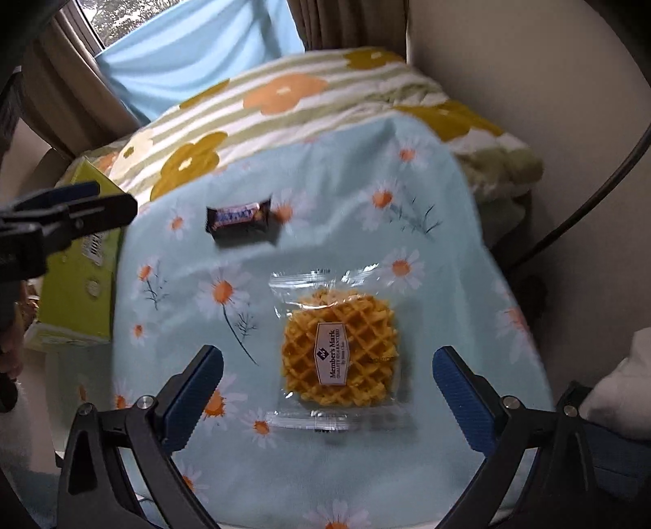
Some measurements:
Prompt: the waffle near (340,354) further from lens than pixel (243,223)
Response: no

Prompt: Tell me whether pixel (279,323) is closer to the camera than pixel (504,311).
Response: no

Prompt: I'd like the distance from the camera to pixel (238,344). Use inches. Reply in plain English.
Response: Pixel (238,344) has a depth from the camera of 7.7 in.

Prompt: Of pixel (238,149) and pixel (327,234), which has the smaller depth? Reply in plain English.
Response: From the camera's viewpoint, the closer of pixel (238,149) and pixel (327,234) is pixel (327,234).

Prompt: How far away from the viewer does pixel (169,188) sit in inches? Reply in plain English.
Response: Looking through the camera, pixel (169,188) is about 22.9 in away.

